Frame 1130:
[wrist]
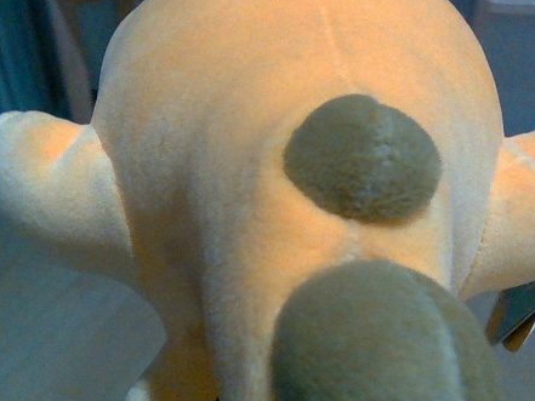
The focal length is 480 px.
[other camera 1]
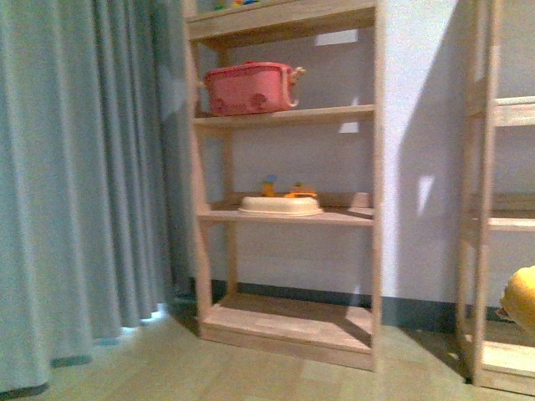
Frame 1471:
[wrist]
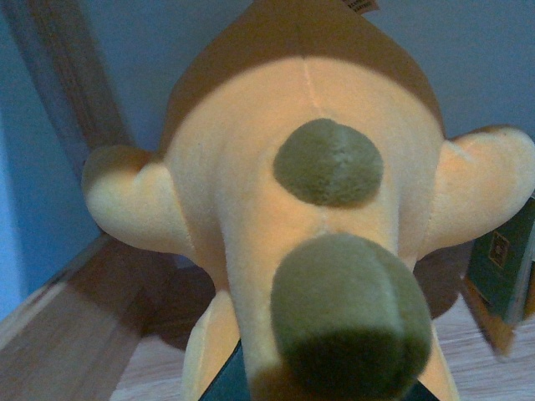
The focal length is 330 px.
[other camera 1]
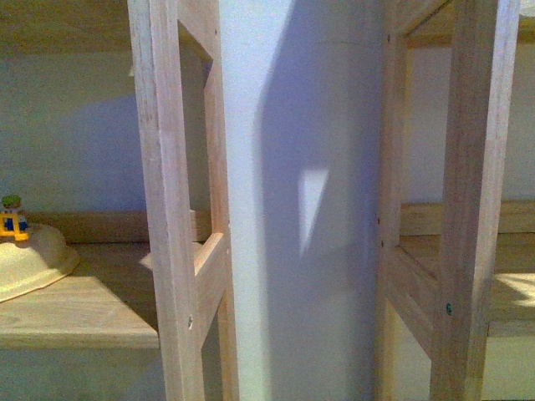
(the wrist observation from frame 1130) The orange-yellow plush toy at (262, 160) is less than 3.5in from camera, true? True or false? true
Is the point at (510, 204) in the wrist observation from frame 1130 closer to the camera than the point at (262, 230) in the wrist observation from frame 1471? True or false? false
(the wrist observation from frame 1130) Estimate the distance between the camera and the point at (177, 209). 3.5in
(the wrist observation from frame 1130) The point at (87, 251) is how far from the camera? 4.5in
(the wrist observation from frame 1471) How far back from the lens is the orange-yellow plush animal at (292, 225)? 2.4in
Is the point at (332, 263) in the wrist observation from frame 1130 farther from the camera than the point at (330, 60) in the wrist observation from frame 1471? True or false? false
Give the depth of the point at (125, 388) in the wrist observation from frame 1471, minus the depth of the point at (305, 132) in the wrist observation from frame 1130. 4.8in
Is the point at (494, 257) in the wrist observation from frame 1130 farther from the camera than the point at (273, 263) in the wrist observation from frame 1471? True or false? true
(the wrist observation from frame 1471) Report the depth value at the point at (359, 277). 2.1in
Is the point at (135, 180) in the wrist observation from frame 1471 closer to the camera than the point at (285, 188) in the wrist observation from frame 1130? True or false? false
